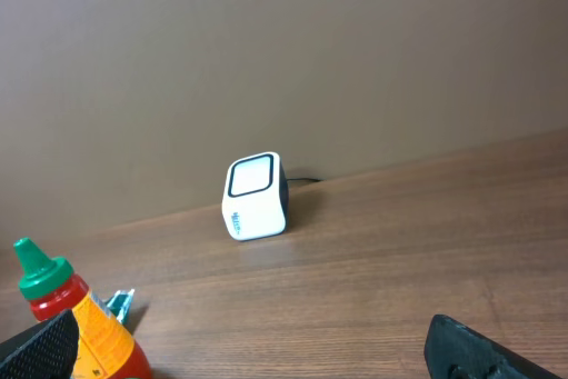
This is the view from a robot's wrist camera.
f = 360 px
How far past the fingertips, in the pointing direction, is the bottle at (111,361) (cm)? A rough figure will do. Tell me briefly. Roughly 15 centimetres ahead of the tips.
What is the up/down distance the TCP must travel in the tool frame to align with the bottle at (111,361) (cm)? A rough figure will do. Tell me briefly. Looks like 18 centimetres down.
State the distance between the gripper fingertips and the green lid at (47,271). I need it in cm. A rough figure will do. Tell me briefly. 25 centimetres, roughly.
how far is the bottle at (111,361) off the gripper centerline, left or right (cm)? A rough figure will do. Tell me briefly. 12 centimetres left.
